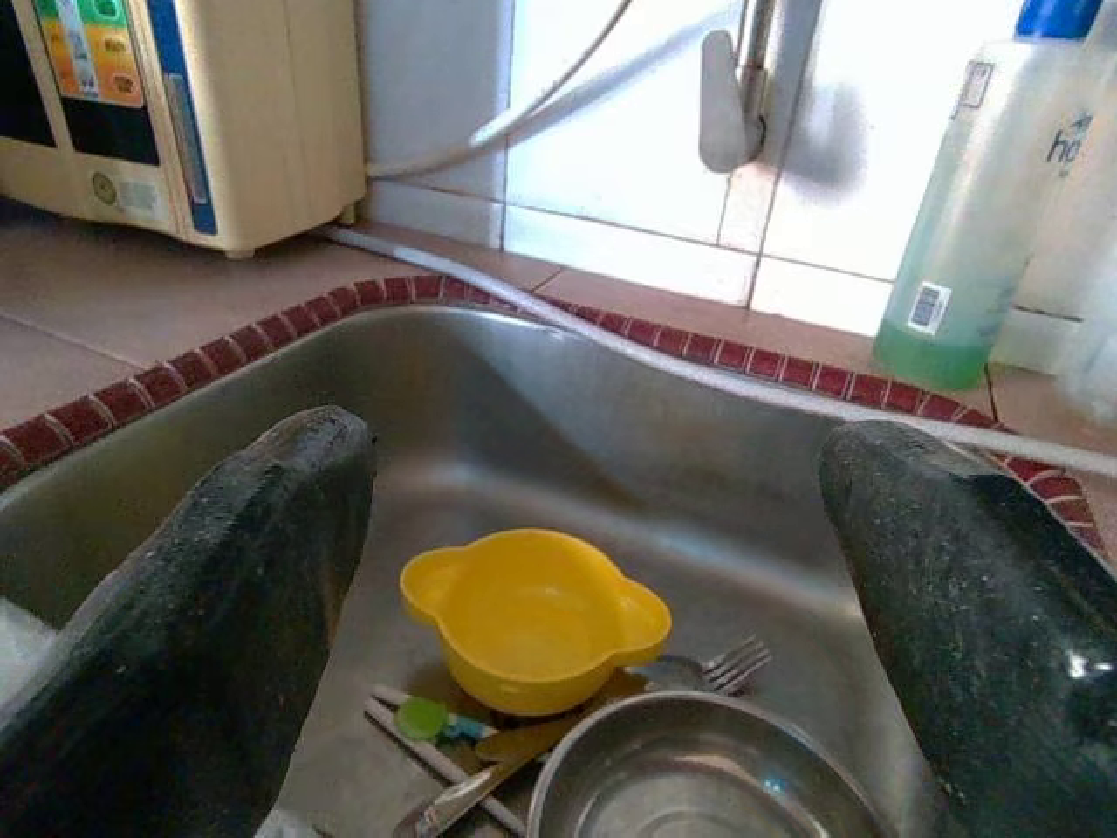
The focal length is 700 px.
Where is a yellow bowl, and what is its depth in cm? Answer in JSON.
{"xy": [533, 615], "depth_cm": 39.9}
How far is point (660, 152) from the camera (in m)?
0.459
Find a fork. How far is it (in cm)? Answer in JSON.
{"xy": [707, 664], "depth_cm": 40.6}
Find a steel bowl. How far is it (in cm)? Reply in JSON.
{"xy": [698, 776], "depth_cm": 34.1}
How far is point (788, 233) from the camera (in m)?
0.449
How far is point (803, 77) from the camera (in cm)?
40.6
